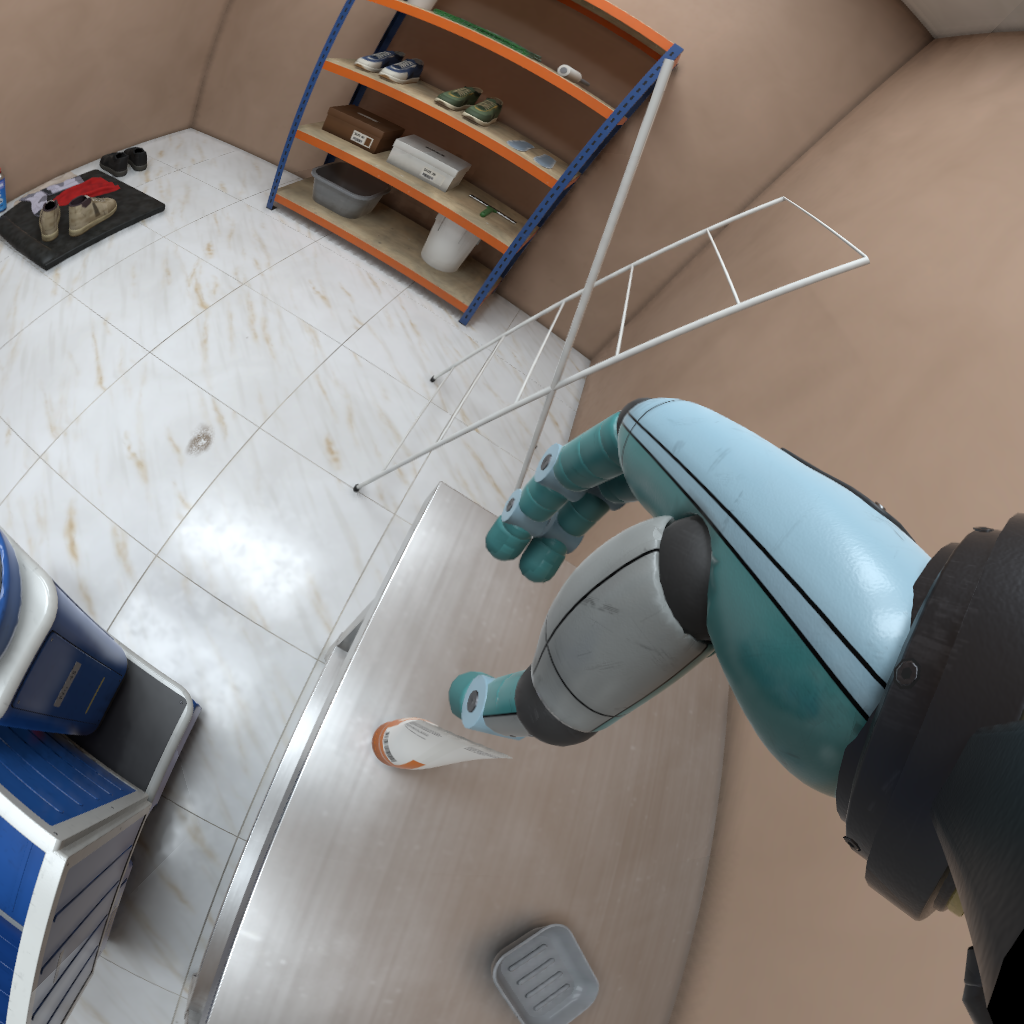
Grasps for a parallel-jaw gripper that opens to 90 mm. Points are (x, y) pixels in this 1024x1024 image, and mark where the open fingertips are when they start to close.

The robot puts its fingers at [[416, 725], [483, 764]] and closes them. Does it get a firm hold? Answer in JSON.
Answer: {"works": false, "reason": "finger_hits_object"}

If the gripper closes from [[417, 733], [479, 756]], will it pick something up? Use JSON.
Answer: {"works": false, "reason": "too_narrow"}

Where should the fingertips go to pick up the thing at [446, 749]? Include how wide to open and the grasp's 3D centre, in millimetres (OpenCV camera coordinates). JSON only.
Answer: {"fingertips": [[434, 714], [464, 775]], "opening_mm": 44, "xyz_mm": [-39, 145, 261]}

